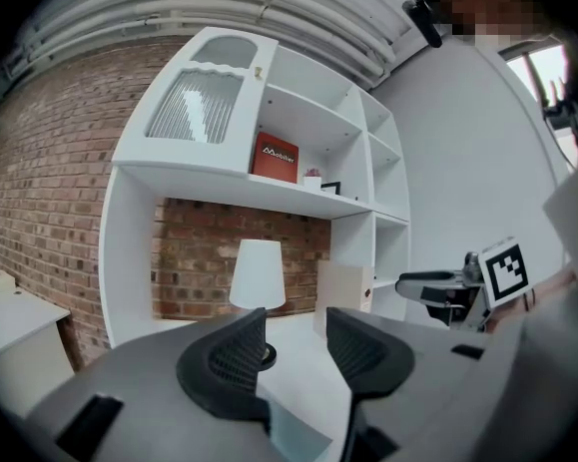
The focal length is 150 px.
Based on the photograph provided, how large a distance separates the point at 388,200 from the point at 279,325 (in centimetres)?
77.3

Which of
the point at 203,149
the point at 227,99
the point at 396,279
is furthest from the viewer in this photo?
the point at 396,279

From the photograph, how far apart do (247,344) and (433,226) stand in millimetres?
1091

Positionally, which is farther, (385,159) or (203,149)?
(385,159)

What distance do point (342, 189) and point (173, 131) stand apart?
1.902 feet

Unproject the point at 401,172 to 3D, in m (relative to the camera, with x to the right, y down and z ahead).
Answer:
(0.544, -0.290, 0.600)

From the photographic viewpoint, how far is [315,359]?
0.397m

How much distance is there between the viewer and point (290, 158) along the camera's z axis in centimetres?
55.3

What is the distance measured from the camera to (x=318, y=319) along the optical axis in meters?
0.567

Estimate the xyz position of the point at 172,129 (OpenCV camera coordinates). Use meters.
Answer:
(-0.253, -0.219, 0.245)

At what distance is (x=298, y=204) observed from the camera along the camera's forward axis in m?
0.478

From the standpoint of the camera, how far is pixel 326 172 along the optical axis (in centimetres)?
69.7

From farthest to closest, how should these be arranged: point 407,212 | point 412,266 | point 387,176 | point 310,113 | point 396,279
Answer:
point 412,266 → point 387,176 → point 407,212 → point 396,279 → point 310,113

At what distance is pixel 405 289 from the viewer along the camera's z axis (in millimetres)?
172

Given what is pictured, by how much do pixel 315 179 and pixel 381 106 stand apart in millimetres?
712

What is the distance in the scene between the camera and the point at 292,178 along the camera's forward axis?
0.553 metres

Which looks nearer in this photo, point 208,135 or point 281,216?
point 208,135

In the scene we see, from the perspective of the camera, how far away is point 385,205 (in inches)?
26.87

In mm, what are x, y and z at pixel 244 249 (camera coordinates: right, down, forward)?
(-116, 49, 381)

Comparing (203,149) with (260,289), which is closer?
(203,149)

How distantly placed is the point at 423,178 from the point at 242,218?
1.118 metres

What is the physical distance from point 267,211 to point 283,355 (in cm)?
55.4

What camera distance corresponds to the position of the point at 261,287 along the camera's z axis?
0.353m
